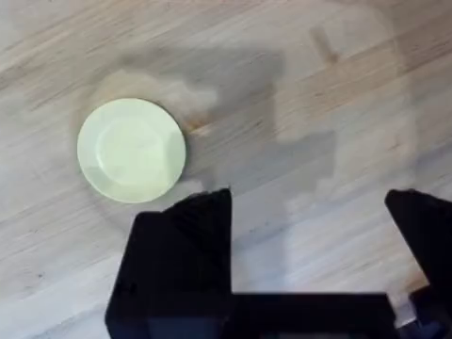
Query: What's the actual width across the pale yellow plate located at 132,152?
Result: 117 millimetres.
